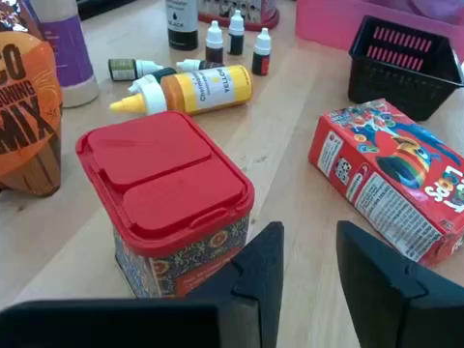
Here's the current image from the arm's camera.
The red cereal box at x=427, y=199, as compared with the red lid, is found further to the right in the image.
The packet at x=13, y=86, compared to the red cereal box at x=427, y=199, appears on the left side in the image.
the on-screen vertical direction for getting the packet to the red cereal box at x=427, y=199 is down
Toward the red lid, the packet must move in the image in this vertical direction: down.
